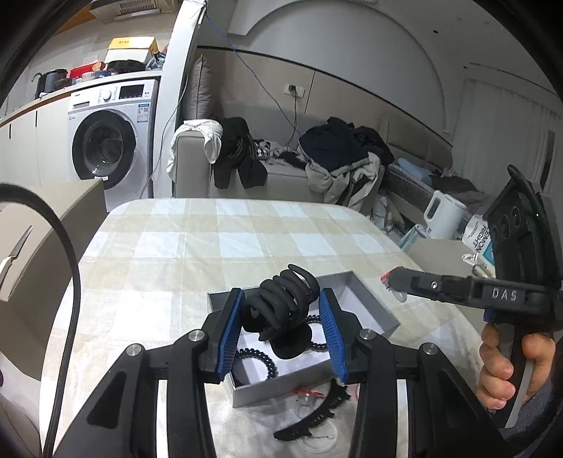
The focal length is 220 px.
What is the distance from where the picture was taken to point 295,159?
1316 millimetres

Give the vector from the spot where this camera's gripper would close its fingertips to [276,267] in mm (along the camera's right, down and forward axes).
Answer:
(-9, 9, 219)

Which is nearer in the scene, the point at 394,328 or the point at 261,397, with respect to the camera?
the point at 261,397

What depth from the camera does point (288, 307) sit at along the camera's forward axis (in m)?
0.103

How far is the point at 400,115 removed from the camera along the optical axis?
1917 mm

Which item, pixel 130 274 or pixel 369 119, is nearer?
pixel 130 274

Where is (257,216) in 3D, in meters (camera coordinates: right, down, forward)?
(-0.055, -0.053, 0.481)

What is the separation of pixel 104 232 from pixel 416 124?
9.884 feet

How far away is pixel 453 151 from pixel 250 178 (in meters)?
3.485

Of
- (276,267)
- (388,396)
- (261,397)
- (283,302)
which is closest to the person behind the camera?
(388,396)

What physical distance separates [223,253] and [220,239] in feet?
0.140

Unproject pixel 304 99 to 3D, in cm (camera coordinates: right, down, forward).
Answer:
(20.0, -124.2, 161.0)

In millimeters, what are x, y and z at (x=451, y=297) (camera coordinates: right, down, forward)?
(120, 40, 114)

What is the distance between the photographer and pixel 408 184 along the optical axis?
5.794 ft

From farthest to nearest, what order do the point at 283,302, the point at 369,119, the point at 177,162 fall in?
the point at 369,119
the point at 177,162
the point at 283,302

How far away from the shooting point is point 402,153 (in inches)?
82.75

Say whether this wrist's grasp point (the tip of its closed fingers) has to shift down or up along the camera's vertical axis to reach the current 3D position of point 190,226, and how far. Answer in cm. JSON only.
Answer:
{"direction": "up", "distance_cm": 6.2}

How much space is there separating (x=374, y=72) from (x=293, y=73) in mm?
919

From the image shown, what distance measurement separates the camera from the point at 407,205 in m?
1.795

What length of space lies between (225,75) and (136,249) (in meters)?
1.657

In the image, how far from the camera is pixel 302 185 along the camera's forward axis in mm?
1222

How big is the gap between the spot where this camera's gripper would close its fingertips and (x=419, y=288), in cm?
10.7

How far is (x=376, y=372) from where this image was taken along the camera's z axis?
0.187ft

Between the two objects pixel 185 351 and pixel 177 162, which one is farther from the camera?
pixel 177 162

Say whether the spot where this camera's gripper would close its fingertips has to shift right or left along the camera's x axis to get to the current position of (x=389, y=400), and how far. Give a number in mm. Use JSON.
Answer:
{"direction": "right", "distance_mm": 32}

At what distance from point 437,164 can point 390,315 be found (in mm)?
3296

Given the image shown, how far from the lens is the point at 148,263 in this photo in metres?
0.287
